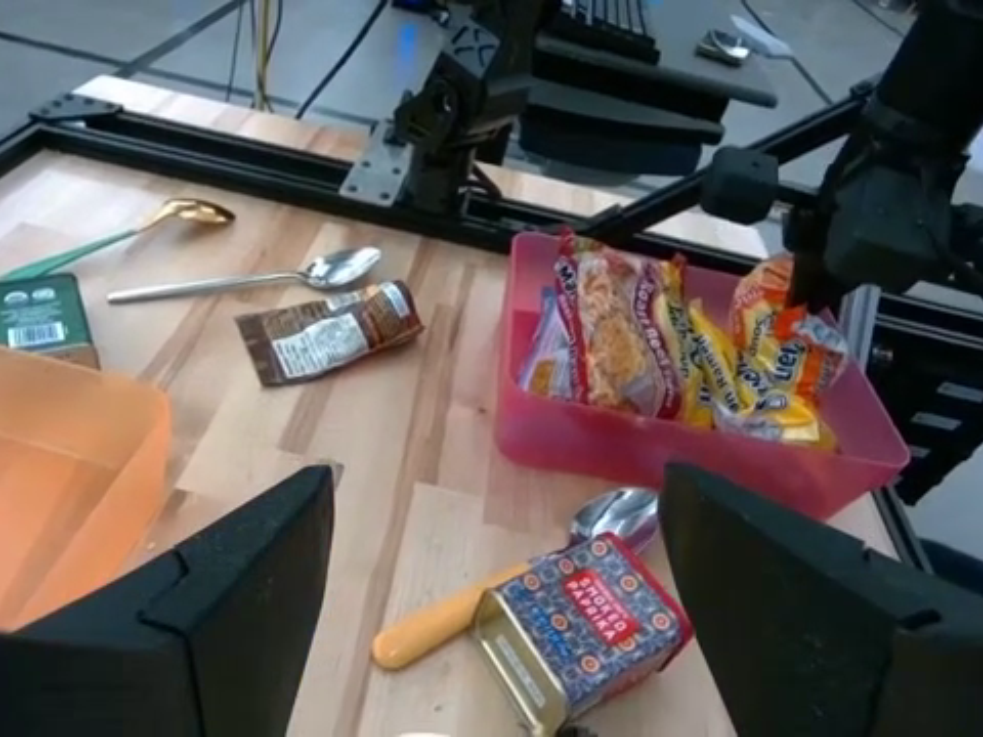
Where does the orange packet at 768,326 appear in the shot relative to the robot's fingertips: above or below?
above
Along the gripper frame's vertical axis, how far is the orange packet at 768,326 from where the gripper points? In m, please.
down 0.063 m
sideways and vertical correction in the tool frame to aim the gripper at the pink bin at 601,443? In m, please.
right 0.087 m, down 0.123 m
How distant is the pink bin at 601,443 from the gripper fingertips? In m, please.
about 0.311 m
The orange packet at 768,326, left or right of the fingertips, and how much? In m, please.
right 0.204 m
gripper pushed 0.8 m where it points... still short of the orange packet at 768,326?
no
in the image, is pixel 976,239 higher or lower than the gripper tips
higher
